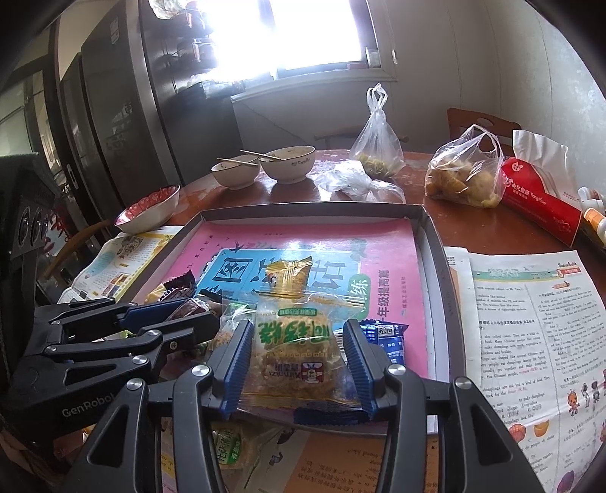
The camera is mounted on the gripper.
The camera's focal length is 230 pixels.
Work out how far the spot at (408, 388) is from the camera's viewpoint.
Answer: About 6.6 centimetres
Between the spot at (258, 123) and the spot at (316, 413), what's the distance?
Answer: About 140.9 centimetres
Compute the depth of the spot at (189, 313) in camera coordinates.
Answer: About 13.9 centimetres
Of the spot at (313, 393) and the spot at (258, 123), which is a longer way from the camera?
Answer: The spot at (258, 123)
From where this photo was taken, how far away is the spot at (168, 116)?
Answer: About 70.0 centimetres
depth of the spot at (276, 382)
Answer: About 10.1 centimetres
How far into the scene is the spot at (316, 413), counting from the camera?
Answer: About 10.0 centimetres
